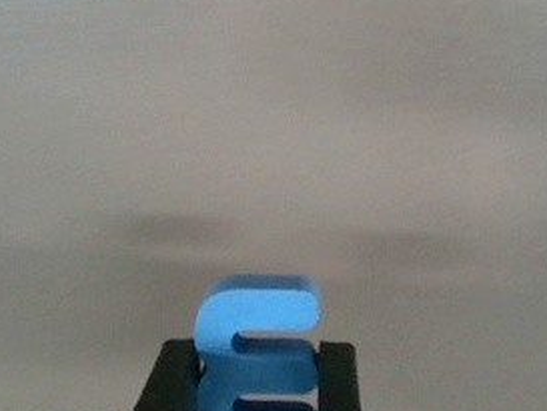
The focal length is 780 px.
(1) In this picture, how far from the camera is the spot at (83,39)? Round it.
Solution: Around 19 cm
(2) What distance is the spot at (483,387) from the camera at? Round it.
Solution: Around 21 cm
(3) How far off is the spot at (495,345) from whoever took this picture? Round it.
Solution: Around 21 cm
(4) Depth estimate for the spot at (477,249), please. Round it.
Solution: Around 20 cm
